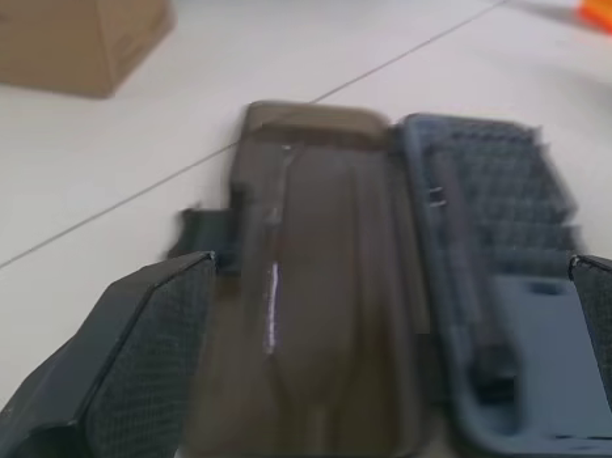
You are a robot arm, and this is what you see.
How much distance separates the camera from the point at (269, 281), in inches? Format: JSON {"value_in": 8.1}
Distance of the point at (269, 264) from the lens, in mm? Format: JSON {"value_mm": 213}
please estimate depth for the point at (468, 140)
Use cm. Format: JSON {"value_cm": 27.3}
